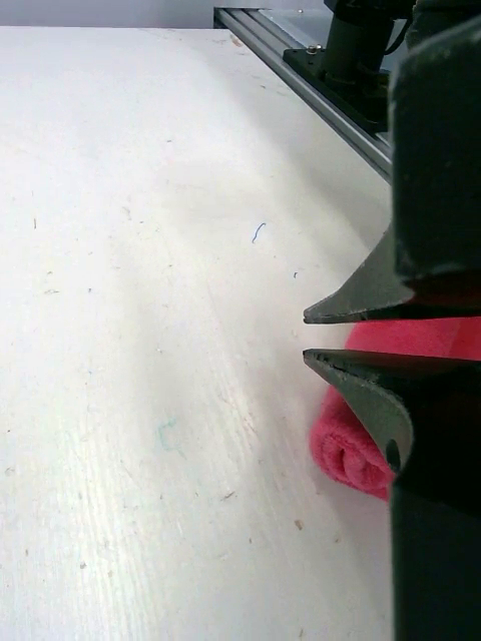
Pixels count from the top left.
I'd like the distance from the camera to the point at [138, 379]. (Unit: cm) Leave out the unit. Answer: 18.6
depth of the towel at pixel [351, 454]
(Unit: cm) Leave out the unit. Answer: 14.6
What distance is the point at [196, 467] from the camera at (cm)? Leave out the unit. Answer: 16.3
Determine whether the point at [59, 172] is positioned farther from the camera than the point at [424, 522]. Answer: Yes
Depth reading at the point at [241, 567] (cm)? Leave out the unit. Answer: 14.2
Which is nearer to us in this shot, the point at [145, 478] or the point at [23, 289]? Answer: point at [145, 478]
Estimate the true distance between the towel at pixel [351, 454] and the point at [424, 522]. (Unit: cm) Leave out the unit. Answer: 12.3
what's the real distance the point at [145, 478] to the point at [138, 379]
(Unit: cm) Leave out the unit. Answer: 4.7
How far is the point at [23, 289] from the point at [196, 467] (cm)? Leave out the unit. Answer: 13.7
